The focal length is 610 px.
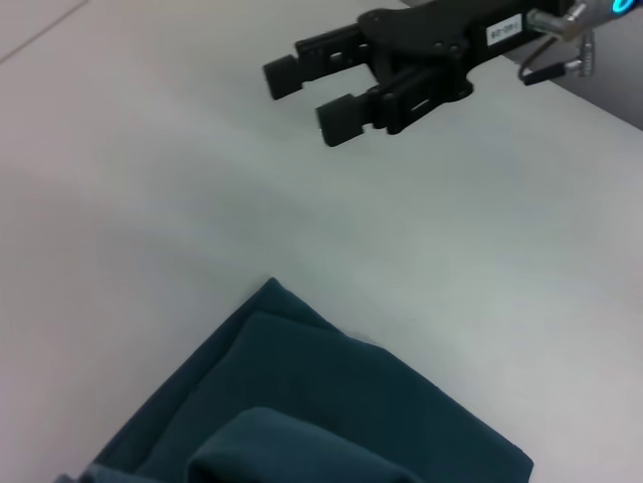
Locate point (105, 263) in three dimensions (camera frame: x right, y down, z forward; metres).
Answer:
(-0.146, 0.012, 0.430)

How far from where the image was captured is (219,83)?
1.813 feet

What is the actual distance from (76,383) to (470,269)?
30.8cm

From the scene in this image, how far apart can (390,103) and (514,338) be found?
0.268 m

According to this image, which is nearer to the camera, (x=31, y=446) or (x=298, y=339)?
(x=31, y=446)

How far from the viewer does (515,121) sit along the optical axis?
620 mm

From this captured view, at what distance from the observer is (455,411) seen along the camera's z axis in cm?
40.7

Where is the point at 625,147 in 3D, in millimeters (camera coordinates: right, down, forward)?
(321, -102, 638)

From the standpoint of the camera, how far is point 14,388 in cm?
37.1

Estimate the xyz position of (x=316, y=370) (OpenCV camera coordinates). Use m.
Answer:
(0.001, 0.084, 0.411)

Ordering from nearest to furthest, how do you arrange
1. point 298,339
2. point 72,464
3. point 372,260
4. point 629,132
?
point 72,464
point 298,339
point 372,260
point 629,132

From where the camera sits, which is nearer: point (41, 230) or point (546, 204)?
point (41, 230)

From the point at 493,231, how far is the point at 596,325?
0.111 m

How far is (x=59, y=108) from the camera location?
495 mm

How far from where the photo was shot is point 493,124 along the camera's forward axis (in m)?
0.611

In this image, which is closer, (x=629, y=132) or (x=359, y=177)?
(x=359, y=177)

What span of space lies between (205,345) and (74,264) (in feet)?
0.354

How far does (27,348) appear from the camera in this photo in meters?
0.386

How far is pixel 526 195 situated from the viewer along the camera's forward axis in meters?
0.566

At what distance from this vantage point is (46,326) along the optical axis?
15.61 inches

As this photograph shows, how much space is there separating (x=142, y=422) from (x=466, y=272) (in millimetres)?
275

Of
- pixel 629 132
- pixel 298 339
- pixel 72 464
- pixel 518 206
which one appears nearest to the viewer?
pixel 72 464

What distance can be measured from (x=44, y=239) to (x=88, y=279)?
0.143 ft
